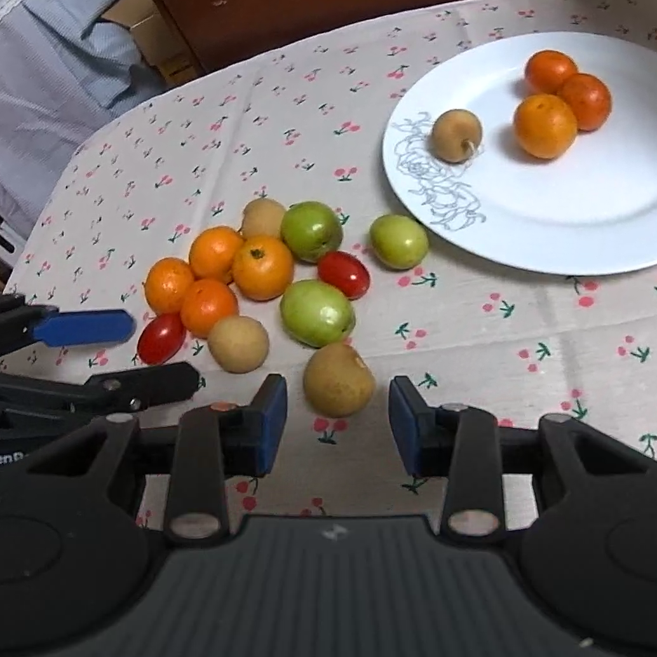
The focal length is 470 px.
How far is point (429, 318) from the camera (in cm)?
20.2
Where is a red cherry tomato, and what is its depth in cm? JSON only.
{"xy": [341, 270], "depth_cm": 21.7}
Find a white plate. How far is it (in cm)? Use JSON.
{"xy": [642, 190], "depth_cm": 19.2}
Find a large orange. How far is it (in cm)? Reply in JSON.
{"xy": [264, 262], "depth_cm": 22.8}
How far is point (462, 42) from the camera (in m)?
0.326
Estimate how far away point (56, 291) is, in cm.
32.5
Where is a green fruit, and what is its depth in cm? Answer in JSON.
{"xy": [316, 313], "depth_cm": 20.1}
